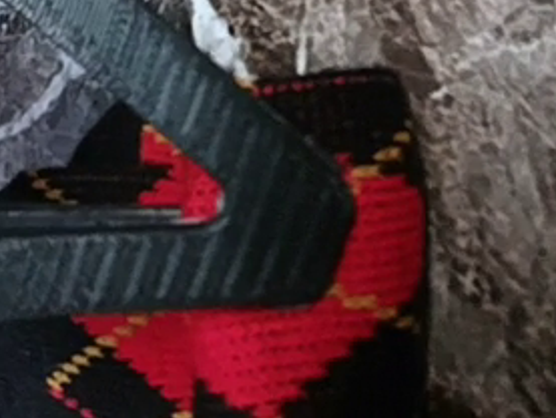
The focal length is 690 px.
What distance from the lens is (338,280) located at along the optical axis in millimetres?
84

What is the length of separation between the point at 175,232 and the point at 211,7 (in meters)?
0.065

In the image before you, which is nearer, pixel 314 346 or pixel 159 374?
pixel 314 346

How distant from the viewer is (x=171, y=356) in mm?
115

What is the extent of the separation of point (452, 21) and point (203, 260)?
0.054 meters

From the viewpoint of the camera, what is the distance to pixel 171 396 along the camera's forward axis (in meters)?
0.115

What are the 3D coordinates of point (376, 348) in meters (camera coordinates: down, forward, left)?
(0.018, 0.087, -0.013)

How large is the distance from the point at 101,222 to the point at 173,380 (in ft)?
0.150

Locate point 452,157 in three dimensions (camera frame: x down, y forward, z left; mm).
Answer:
(-8, 100, -26)

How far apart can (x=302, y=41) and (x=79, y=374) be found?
75mm

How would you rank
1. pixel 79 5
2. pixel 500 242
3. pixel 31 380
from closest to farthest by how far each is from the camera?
1. pixel 79 5
2. pixel 500 242
3. pixel 31 380

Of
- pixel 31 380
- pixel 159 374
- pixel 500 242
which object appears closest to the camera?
pixel 500 242

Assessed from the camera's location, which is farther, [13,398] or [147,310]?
[13,398]

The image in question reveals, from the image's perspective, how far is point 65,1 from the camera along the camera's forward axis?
0.067 m

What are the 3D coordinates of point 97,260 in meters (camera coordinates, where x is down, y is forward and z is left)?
(0.006, 0.073, 0.020)

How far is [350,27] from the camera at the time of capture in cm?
11.0

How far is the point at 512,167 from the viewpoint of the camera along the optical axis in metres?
0.095

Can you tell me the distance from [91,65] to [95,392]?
0.077 metres

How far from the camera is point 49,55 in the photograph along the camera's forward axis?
15.4 centimetres

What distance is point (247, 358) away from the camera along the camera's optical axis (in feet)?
0.275

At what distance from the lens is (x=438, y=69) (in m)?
0.102

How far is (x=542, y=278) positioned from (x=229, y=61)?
0.220 feet
